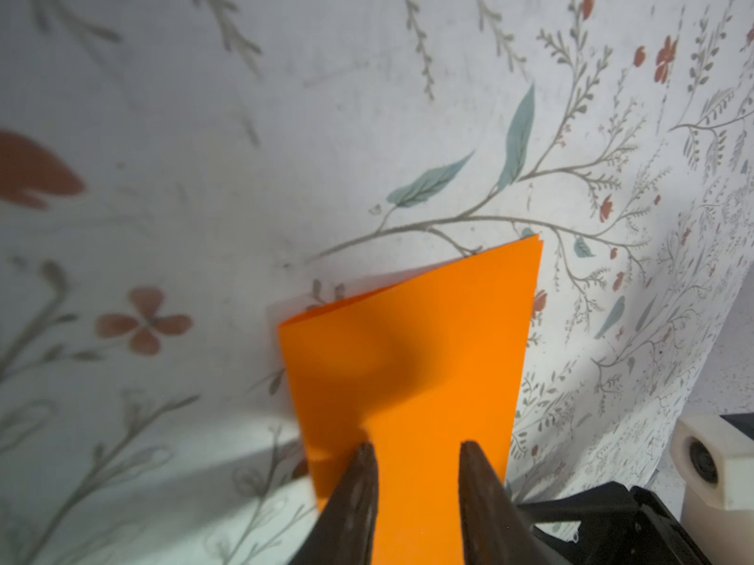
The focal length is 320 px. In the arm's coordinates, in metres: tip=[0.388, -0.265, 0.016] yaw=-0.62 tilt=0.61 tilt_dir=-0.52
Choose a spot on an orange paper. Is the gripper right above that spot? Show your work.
Orange paper: at (405, 359)
Where the gripper would land: (387, 420)
Offset right in the image ≈ 0.007 m
Offset up in the image ≈ 0.021 m
Image right, in the arm's axes = (cos(yaw), sin(yaw)) = (cos(-0.62), sin(-0.62)) = (0.814, -0.581)
Image up, in the arm's axes = (-sin(yaw), cos(yaw)) = (0.581, 0.814)
Move = offset right × image right + offset up × image up = 0.007 × (0.814, -0.581) + 0.021 × (0.581, 0.814) = (0.018, 0.013) m
New position = tip + move = (0.388, -0.265) + (0.018, 0.013) = (0.406, -0.252) m
Length of the move = √(0.018² + 0.013²) = 0.022 m
Lined up (within 0.02 m)? 0.022 ≥ 0.02, so no
